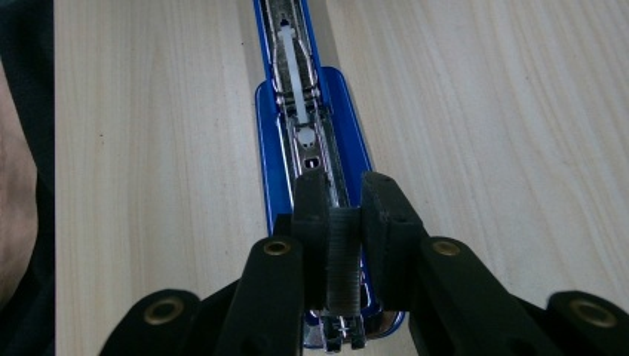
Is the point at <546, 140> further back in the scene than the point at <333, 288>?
yep
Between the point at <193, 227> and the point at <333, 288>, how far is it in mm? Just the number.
102
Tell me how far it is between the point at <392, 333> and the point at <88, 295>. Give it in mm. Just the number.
156
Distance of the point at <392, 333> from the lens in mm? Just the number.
147
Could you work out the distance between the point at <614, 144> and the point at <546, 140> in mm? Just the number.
31
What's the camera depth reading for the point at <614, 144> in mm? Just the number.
155
